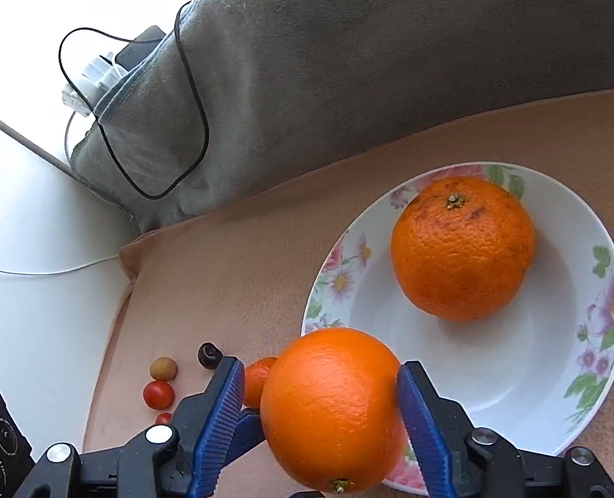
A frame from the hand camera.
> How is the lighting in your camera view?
The scene is brightly lit, with the upper left looking washed out.
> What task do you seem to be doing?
I seem to be moving a round orange fruit to or from a plate with my gripper.
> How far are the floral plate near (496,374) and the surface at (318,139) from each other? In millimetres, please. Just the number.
209
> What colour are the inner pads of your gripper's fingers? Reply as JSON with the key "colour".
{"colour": "blue"}
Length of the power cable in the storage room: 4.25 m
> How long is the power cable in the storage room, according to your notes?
The power cable in the storage room is 4.25 m long.
